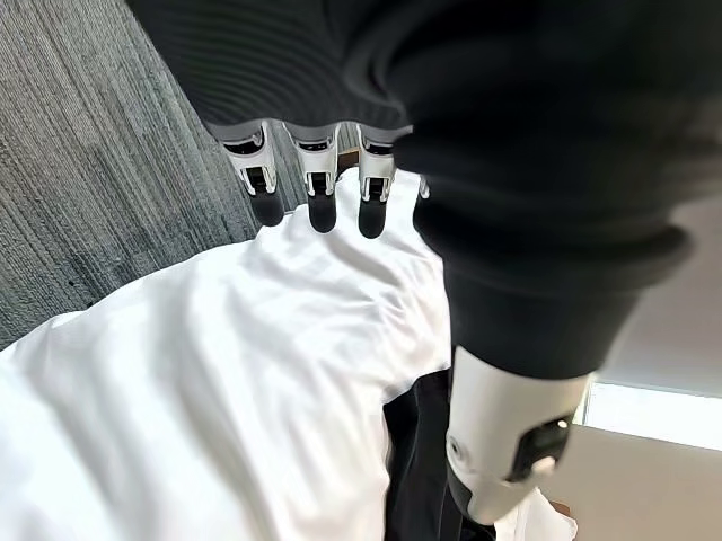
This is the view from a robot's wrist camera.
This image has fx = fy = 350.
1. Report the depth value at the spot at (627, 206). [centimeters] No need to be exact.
Around 4 cm.
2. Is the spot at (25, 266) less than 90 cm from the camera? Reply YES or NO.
YES
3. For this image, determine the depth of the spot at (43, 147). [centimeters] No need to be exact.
47 cm from the camera.
